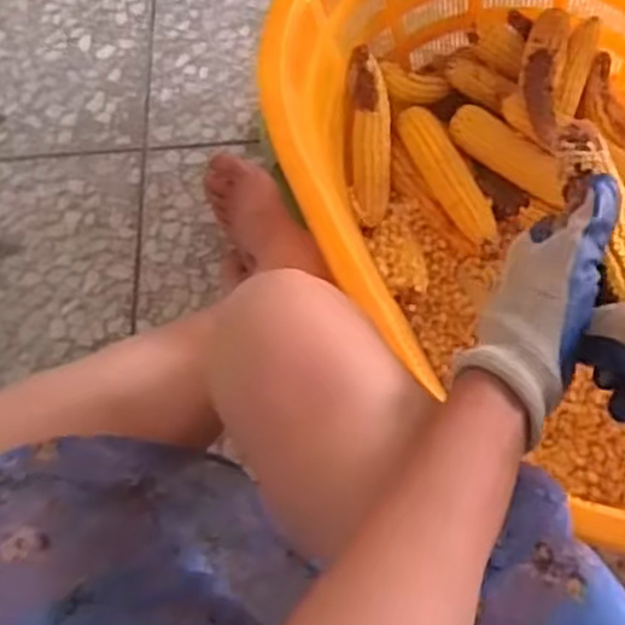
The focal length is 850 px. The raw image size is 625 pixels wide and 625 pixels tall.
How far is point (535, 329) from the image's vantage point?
430mm

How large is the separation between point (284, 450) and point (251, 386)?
3.5cm

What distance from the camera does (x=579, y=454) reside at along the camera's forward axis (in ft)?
2.69

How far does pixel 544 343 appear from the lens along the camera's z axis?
42.3 cm

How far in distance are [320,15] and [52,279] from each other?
0.46 meters

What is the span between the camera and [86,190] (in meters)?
1.07

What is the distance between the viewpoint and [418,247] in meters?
0.90

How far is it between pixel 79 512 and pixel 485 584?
0.796 feet

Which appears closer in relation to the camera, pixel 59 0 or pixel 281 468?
pixel 281 468

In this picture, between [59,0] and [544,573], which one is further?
[59,0]

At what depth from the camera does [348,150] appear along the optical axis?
2.898 ft

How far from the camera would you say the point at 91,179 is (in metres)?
1.08

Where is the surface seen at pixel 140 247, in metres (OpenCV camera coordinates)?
(-0.196, -0.080, 1.033)

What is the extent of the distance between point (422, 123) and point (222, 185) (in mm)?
238

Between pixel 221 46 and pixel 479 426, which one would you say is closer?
pixel 479 426

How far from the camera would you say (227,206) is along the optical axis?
974 mm

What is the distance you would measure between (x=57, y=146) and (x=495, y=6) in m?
0.57

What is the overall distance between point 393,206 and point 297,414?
1.675 ft

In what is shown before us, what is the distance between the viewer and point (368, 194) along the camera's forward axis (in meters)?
0.90

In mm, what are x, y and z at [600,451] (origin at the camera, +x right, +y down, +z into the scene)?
(278, 134, 814)

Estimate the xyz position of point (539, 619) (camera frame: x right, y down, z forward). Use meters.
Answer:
(0.109, 0.143, 0.416)
